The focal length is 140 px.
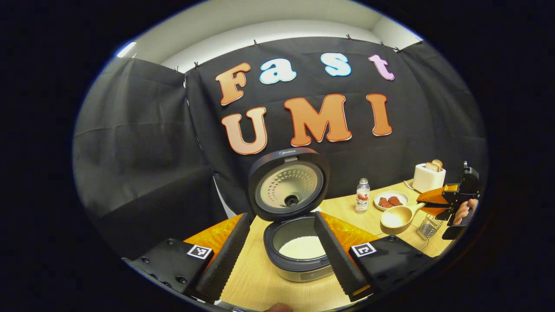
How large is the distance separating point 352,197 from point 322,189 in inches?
19.89

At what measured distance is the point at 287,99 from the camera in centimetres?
75.6

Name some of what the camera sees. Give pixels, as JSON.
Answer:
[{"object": "wooden spoon", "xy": [396, 216]}, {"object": "rice cooker", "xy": [299, 264]}]

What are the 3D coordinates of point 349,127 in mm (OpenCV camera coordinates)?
(416, -208, 715)

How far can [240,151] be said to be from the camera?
914 millimetres

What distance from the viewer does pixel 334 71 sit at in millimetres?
642

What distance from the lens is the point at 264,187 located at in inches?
14.11

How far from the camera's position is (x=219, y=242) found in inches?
3.13

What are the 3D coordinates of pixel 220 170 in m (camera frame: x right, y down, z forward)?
(-0.446, 0.106, 1.011)

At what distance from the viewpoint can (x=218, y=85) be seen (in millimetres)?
823

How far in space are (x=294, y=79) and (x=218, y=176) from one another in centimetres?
96.3

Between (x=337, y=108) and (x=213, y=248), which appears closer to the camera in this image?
(x=213, y=248)

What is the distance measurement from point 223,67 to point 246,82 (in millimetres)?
291

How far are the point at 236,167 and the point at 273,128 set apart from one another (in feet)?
1.480

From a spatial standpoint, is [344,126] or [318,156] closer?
[318,156]

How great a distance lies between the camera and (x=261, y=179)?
1.095 feet

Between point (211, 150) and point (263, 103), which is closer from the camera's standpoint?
point (263, 103)

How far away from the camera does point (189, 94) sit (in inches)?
34.73
